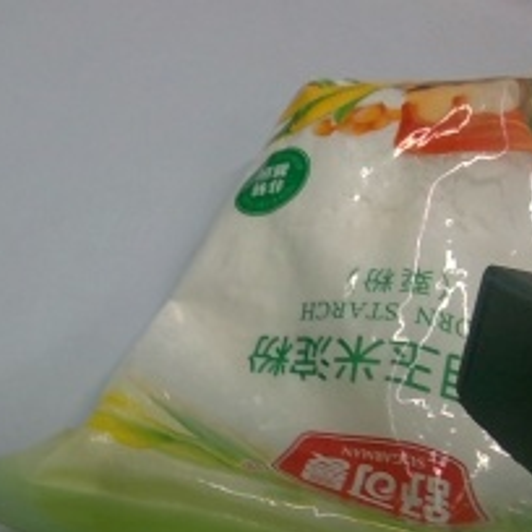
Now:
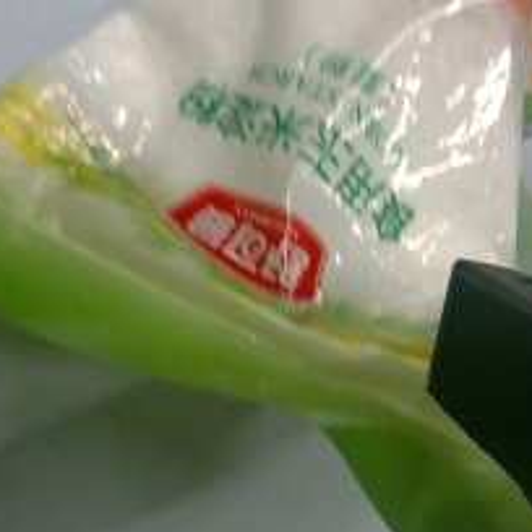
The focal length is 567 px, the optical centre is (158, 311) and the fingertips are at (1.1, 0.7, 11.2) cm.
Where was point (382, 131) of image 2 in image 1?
[457, 319]
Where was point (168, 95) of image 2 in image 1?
[235, 357]
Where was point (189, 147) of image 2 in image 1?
[272, 398]
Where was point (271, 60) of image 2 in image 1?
[318, 298]
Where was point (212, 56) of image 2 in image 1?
[262, 311]
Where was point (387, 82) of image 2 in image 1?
[436, 275]
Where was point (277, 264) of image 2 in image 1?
[415, 501]
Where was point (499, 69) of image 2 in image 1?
out of view
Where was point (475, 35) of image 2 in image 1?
[495, 193]
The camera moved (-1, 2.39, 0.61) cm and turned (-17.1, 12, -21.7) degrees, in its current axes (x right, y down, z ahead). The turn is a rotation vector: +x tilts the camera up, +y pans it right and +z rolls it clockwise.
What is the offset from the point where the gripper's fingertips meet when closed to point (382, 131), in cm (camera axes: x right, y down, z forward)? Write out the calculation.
Same point in image 1: (457, 319)
Lens distortion: small
With the camera's turn undone = (457, 319) rotated by (17.1, -12, 21.7) degrees = (332, 239)
Parallax in y = 239 - 131 = 108 px
Pixels from centre = 239 - 311 = -72 px
Depth = (focal length × move down - pixels from centre × move ahead) / parallax = (567 × 2.39 - (-72) × 0.61) / 108 = (1355.13 - (-43.92)) / 108 = 1399.05 / 108 = 13.0 cm
Right of the camera = (x - centre x) × depth / focal length = (382 - 158) × 13.0 / 567 = 5.1 cm
Down from the camera = (y - centre y) × depth / focal length = (131 - 311) × 13.0 / 567 = -4.1 cm
From the fingertips = (right, down, depth) - fingertips = (5.1, -4.1, 13.0) - (1.1, 0.7, 11.2) = (4.0, -4.8, 1.8) cm
Is that point where the fingertips would close? no
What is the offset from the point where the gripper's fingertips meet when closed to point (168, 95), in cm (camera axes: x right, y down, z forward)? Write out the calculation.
Same point in image 1: (235, 357)
Lens distortion: small
With the camera's turn undone = (235, 357) rotated by (17.1, -12, 21.7) degrees = (128, 193)
Parallax in y = 193 - 95 = 98 px
Pixels from centre = 193 - 311 = -118 px
Depth = (focal length × move down - pixels from centre × move ahead) / parallax = (567 × 2.39 - (-118) × 0.61) / 98 = (1355.13 - (-71.98)) / 98 = 1427.11 / 98 = 14.6 cm
Right of the camera = (x - centre x) × depth / focal length = (168 - 158) × 14.6 / 567 = 0.3 cm
Down from the camera = (y - centre y) × depth / focal length = (95 - 311) × 14.6 / 567 = -5.6 cm
From the fingertips = (right, down, depth) - fingertips = (0.3, -5.6, 14.6) - (1.1, 0.7, 11.2) = (-0.8, -6.3, 3.4) cm
Is that point where the fingertips would close? no
